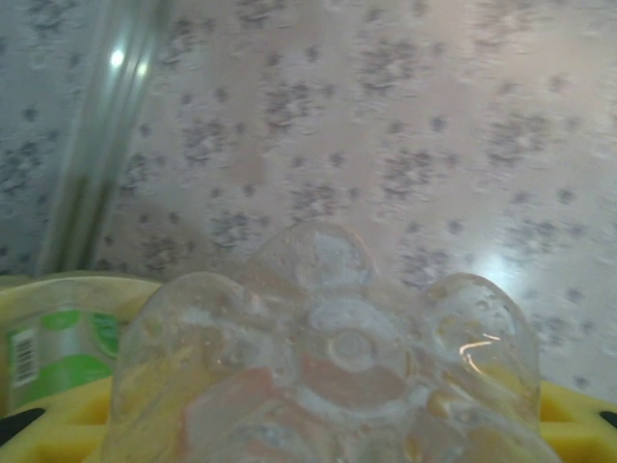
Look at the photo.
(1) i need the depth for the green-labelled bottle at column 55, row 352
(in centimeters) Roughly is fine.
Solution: I'd estimate 24 cm.
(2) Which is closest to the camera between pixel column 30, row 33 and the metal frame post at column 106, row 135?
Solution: pixel column 30, row 33
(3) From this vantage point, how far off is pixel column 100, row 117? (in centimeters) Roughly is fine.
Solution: Maybe 33 cm.
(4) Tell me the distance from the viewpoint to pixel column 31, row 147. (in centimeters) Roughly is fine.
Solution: Depth: 30 cm.
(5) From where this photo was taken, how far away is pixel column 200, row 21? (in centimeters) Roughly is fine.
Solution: 32 cm.
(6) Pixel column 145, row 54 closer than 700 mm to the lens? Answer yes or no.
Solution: yes
